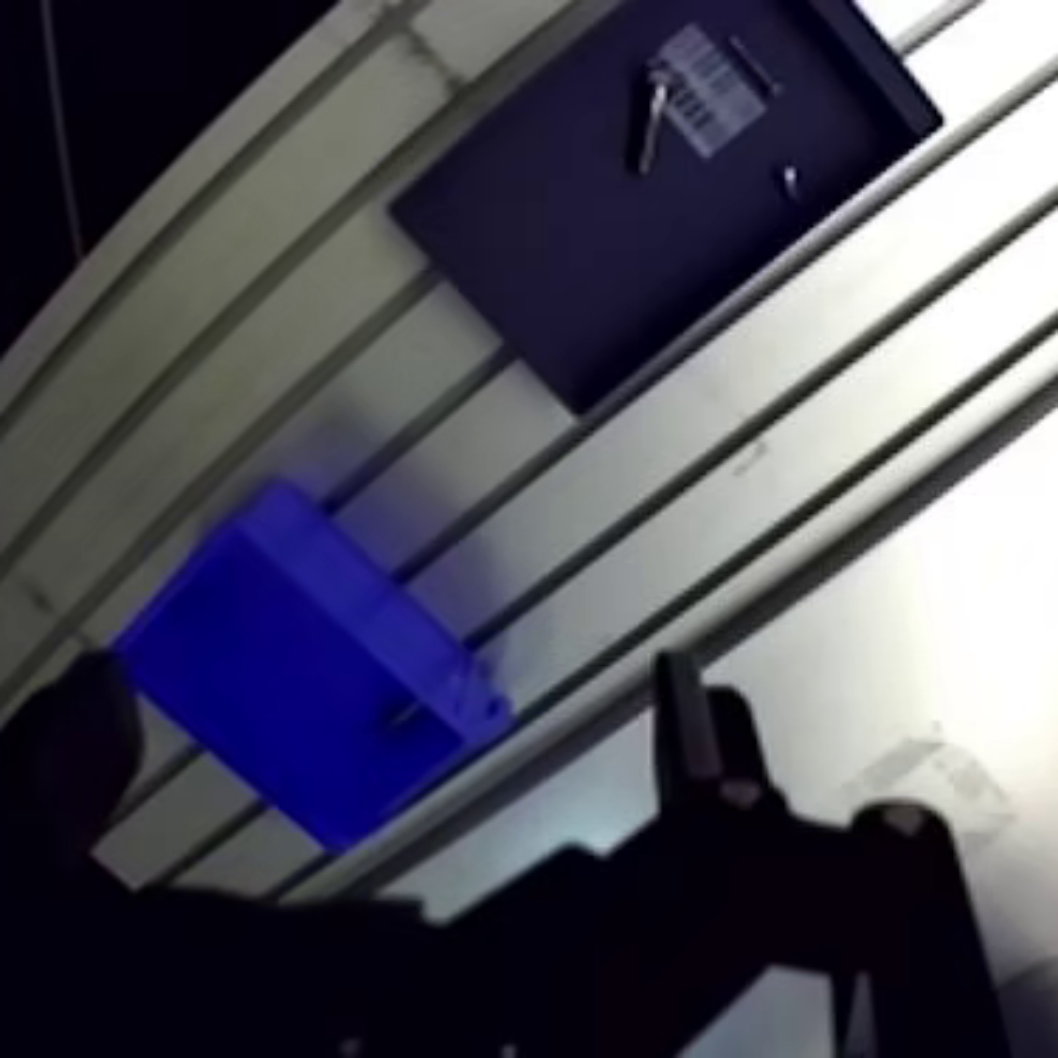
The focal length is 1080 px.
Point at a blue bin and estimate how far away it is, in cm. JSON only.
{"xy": [288, 651], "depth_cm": 54.6}
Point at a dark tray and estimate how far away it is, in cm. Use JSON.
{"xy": [589, 251], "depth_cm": 46.2}
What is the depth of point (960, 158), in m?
0.447
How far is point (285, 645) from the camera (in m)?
0.545
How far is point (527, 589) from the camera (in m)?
0.538
